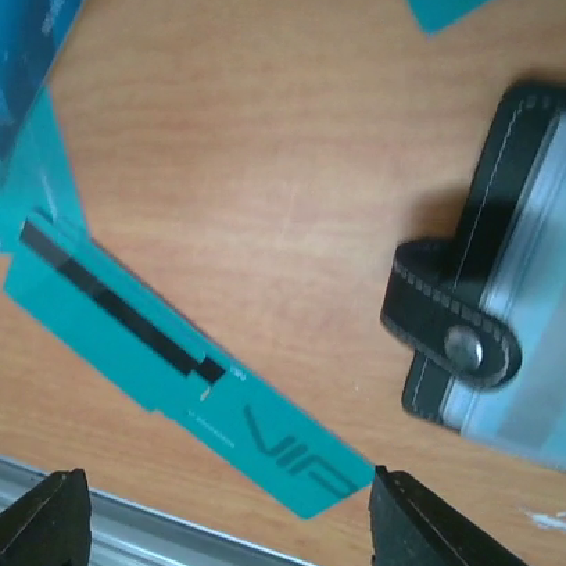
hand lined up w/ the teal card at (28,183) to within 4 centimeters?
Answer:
No
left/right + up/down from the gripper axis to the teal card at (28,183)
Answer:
Shift 7.3 centimeters to the left and 2.6 centimeters up.
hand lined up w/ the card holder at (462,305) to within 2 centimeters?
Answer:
No
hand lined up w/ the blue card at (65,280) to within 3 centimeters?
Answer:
No
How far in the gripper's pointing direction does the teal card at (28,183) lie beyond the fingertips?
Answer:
12.5 centimeters or so.
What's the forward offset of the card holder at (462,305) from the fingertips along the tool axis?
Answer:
Around 3.9 centimeters to go.
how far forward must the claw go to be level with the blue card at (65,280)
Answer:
The blue card at (65,280): 12.8 centimeters.
